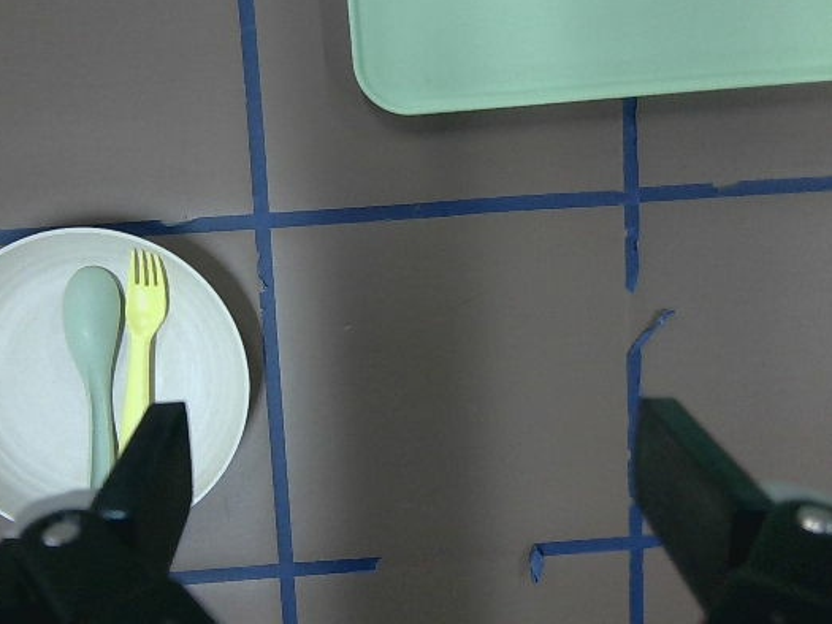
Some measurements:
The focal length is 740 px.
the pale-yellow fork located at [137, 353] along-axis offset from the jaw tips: 30.2 centimeters
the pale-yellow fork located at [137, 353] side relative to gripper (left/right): left
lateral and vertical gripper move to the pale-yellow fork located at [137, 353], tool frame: left: 16.0 centimeters, down: 9.9 centimeters
